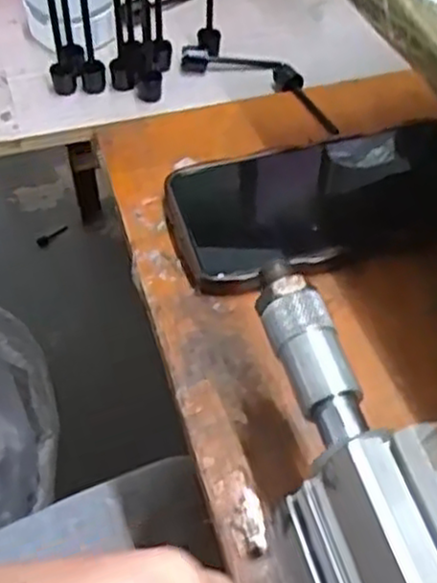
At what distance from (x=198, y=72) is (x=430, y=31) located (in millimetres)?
213

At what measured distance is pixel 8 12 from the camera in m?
0.485

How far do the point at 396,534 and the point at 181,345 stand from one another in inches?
6.44

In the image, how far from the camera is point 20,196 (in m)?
1.331

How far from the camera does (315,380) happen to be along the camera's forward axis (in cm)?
24.5

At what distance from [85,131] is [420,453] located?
29.7 cm

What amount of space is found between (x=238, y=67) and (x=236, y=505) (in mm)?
282

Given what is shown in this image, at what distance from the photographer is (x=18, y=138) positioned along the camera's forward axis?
42.0 centimetres

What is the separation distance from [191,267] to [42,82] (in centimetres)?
16.7

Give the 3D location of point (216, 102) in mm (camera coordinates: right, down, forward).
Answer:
(-1, -118, 450)

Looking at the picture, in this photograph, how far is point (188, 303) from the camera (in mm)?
349

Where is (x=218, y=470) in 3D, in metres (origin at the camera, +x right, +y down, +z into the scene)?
(0.000, 0.071, 0.297)

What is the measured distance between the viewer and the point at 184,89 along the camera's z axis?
17.93 inches

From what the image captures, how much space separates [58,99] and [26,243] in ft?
2.921

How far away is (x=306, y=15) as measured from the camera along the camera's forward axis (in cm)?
50.6

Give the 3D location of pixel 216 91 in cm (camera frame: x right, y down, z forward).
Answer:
(-0.1, -12.5, 45.2)

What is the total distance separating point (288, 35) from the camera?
1.643 ft

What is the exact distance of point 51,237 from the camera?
4.254ft
